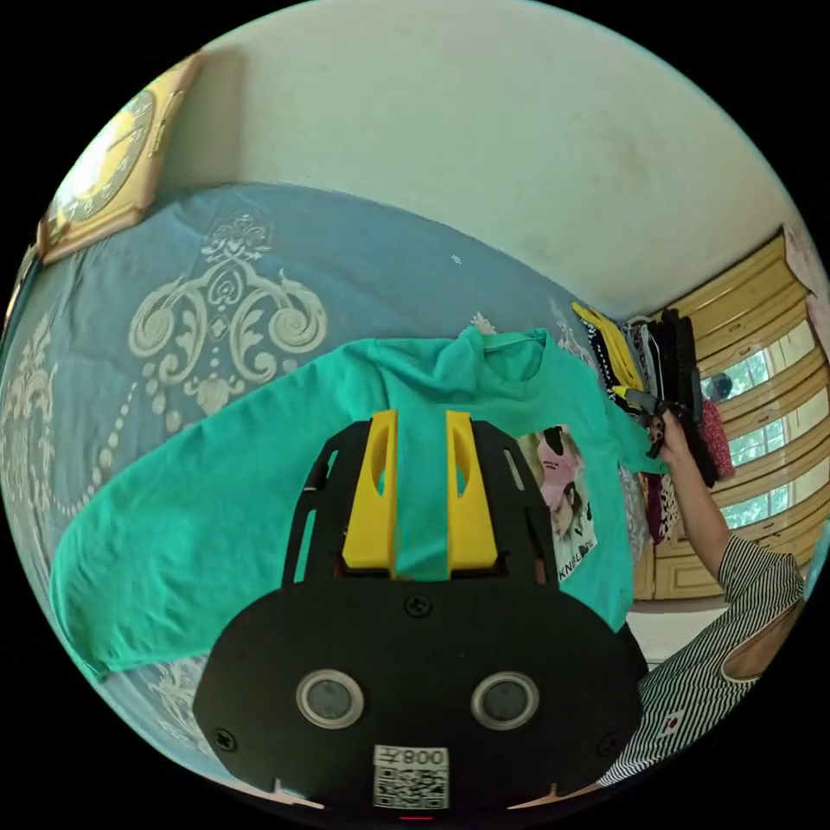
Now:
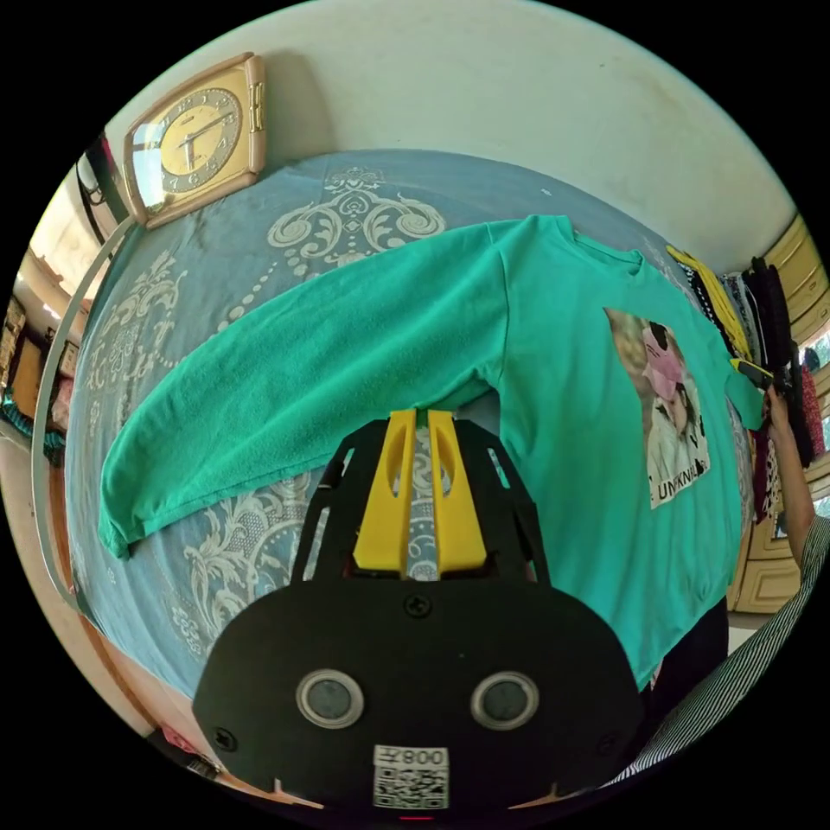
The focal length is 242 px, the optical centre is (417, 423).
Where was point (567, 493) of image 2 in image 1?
hidden
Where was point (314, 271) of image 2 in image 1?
[172, 409]
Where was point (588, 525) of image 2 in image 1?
hidden
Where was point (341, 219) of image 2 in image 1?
[208, 313]
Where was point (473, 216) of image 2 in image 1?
[363, 309]
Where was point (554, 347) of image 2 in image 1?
[432, 493]
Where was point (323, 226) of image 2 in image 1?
[186, 326]
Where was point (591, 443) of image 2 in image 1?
hidden
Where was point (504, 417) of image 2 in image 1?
hidden
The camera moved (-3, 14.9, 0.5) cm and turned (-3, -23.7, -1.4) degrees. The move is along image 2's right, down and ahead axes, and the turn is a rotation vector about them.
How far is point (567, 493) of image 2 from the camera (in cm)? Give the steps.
In image 1: hidden, so can't triangulate
Depth by eye ~ 20.1 cm
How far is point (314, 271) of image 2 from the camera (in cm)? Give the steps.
In image 1: (172, 409)
Lens distortion: too large to triangulate
Depth by eye ~ 24.0 cm
